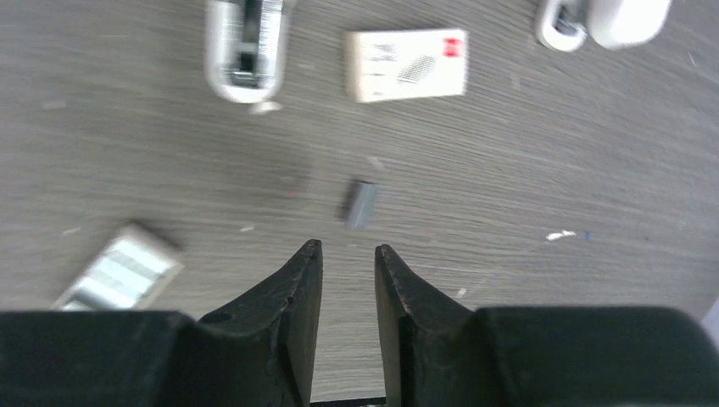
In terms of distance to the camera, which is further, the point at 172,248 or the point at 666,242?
the point at 666,242

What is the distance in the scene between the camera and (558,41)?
20.0cm

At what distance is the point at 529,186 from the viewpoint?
245mm

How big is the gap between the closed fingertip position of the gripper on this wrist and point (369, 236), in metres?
0.069

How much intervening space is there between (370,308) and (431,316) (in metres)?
0.171

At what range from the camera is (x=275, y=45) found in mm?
152

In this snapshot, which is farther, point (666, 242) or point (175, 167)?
point (666, 242)

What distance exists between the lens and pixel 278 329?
68 millimetres

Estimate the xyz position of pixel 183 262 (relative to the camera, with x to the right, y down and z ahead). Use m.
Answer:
(-0.088, 0.028, 0.187)

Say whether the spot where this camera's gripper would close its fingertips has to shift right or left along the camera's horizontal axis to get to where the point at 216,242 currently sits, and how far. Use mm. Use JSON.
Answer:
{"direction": "left", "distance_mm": 68}

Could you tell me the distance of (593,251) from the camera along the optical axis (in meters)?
0.295

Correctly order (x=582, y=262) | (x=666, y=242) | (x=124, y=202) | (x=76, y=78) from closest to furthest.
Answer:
(x=76, y=78) < (x=124, y=202) < (x=582, y=262) < (x=666, y=242)

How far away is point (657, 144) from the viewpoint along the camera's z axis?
0.890 feet

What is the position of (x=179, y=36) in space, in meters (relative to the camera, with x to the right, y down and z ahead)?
(-0.072, -0.071, 0.149)

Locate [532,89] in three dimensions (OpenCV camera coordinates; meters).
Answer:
(0.105, -0.070, 0.216)

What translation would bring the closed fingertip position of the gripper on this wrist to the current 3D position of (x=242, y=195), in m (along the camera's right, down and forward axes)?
(-0.053, -0.024, 0.034)

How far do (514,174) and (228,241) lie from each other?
179 millimetres

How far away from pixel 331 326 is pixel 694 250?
0.359m

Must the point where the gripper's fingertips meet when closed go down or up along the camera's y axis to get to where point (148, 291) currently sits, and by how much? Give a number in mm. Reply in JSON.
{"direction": "down", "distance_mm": 23}

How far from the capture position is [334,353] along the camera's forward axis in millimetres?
245

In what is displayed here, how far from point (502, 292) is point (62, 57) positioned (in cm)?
29.0

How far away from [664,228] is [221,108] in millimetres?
368

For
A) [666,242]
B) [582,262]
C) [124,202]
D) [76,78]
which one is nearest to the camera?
[76,78]

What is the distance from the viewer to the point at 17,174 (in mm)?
149

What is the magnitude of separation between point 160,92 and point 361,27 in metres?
0.094

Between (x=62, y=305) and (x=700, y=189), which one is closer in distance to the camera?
(x=62, y=305)

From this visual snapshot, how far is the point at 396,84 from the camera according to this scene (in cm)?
17.0
